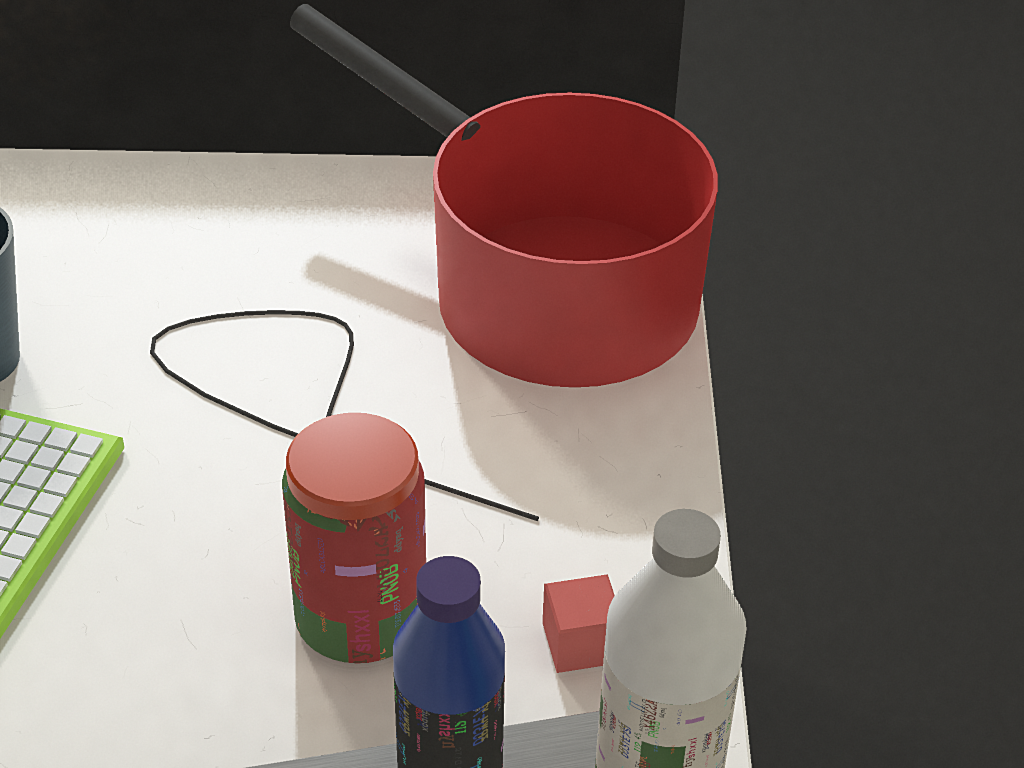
the block at (x=577, y=621) or the pot at (x=557, y=209) nearer to camera
(A) the block
(B) the pot
Answer: A
Figure out whether pixel (x=709, y=133) or the jar at (x=354, y=533) is nearer the camera.
(A) pixel (x=709, y=133)
(B) the jar at (x=354, y=533)
Answer: B
Give the depth of pixel (x=1, y=277) relative to the camera.
(A) 29.4 cm
(B) 261.9 cm
(C) 126.4 cm
(D) 61.0 cm
Answer: C
depth of pixel (x=405, y=567)
(A) 416.6 cm
(B) 171.4 cm
(C) 110.0 cm
(D) 267.2 cm
Answer: C
What is the distance between the camera and pixel (x=506, y=319)?
(A) 81.5 cm
(B) 130.1 cm
Answer: B
